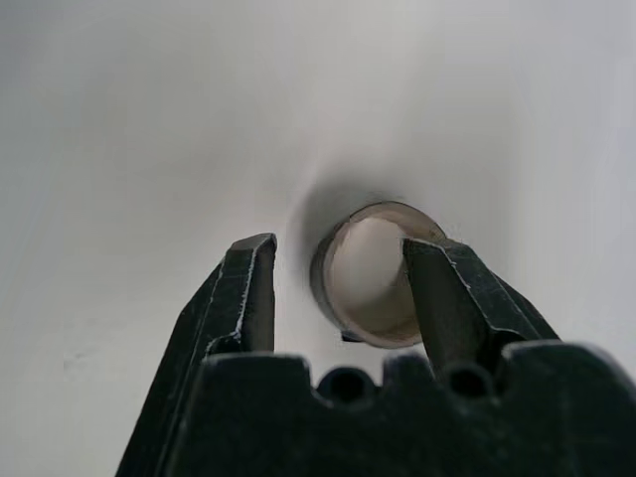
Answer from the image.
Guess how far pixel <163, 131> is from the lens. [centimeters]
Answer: 13.6 cm.
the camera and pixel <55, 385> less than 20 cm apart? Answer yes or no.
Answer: Yes.
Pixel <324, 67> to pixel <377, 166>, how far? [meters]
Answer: 0.045 m.
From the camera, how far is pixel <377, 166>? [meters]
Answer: 0.157 m.
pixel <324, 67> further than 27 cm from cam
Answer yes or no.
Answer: No.
